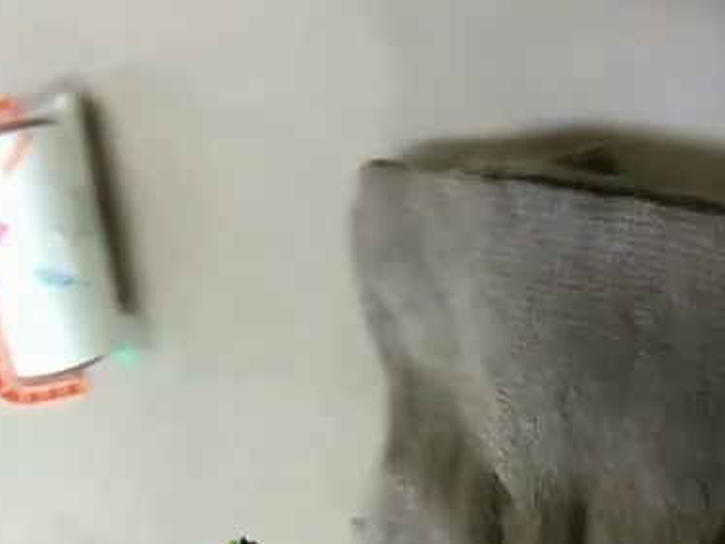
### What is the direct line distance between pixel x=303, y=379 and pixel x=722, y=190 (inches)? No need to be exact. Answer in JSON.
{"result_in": 6}

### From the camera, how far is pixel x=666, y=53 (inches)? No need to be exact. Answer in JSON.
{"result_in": 6}

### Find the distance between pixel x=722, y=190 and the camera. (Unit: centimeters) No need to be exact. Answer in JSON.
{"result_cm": 16}

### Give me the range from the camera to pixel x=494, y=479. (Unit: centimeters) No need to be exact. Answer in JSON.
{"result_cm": 16}

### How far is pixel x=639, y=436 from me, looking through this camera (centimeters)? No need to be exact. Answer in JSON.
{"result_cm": 13}

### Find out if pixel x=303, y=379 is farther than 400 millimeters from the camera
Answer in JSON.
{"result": false}

